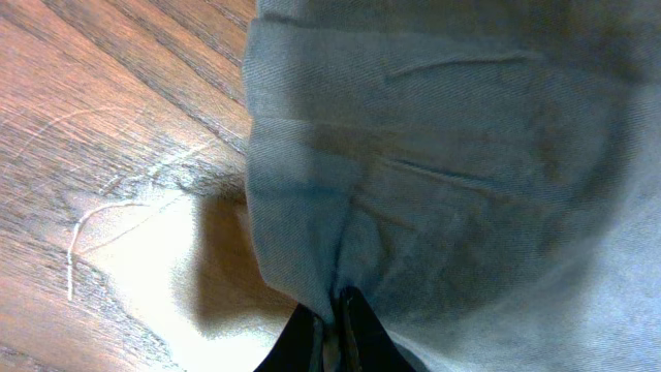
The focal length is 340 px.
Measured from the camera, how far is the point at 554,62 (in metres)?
0.090

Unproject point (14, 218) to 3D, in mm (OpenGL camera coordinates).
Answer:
(-79, -8, -83)

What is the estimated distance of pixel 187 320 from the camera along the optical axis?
0.094 metres

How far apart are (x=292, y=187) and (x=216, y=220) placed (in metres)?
0.022

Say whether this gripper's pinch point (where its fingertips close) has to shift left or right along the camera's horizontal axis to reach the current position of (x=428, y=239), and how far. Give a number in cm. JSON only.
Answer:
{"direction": "right", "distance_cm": 2.8}

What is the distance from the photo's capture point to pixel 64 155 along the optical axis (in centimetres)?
8.1

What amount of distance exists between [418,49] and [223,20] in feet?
0.159

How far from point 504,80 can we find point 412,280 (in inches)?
2.38

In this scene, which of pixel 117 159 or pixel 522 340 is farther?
pixel 522 340

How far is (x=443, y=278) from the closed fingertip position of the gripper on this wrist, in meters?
0.033

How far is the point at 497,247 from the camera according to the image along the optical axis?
0.317 ft

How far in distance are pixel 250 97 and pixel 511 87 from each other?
0.228ft

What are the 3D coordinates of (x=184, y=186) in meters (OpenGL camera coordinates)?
(-0.039, 0.000, -0.087)

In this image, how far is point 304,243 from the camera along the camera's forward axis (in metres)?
0.091

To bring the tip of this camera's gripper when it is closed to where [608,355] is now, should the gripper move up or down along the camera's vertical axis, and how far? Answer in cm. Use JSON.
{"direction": "down", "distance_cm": 2.3}

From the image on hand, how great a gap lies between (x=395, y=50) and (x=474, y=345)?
9.1 centimetres

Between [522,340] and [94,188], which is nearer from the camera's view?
[94,188]

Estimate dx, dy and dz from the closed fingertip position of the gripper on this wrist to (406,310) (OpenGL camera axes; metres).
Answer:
(0.022, -0.002, -0.001)

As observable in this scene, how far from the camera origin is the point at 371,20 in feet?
0.269

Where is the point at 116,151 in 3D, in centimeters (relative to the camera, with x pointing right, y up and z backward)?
(-5.4, 0.9, -8.3)

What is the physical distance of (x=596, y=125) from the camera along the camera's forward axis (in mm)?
94

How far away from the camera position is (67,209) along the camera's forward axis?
0.084 metres

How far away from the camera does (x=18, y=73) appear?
0.250 feet

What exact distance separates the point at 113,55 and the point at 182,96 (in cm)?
1.8
